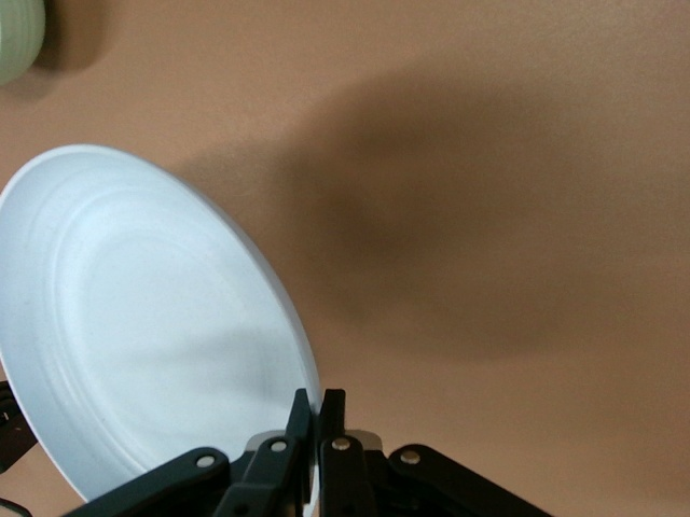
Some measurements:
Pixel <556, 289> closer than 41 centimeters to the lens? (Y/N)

Y.

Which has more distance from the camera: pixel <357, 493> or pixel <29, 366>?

pixel <29, 366>

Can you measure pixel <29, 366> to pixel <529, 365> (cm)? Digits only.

30.2

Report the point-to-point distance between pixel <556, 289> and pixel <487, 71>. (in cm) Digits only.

13.6

